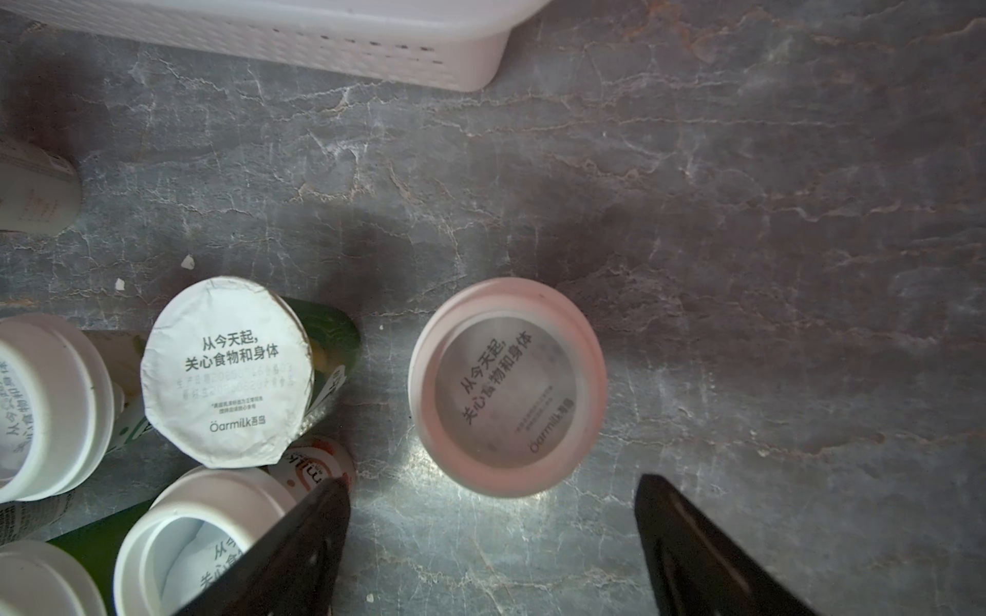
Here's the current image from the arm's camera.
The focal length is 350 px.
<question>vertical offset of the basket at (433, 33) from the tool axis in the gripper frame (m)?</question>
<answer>up: 0.106</answer>
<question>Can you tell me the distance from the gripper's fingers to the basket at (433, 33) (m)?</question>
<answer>0.117</answer>
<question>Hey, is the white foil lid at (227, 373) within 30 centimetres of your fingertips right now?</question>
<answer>Yes.</answer>
